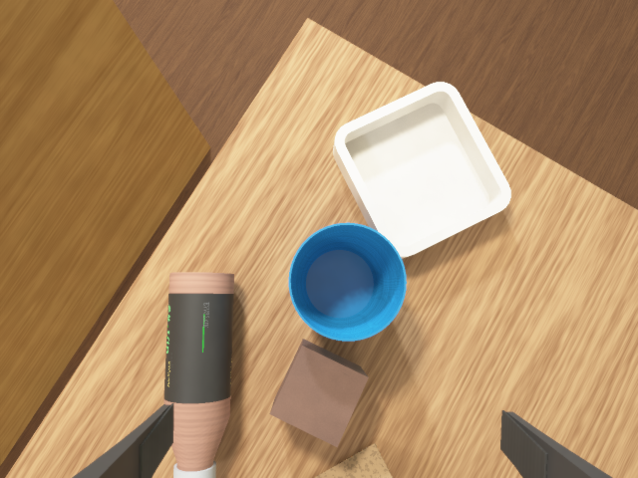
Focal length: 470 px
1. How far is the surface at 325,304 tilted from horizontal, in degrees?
0
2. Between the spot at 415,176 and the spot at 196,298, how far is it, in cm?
20.1
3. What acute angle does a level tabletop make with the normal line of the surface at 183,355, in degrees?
76
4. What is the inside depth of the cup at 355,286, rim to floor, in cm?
7.6
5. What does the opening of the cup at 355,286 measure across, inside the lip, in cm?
7.4
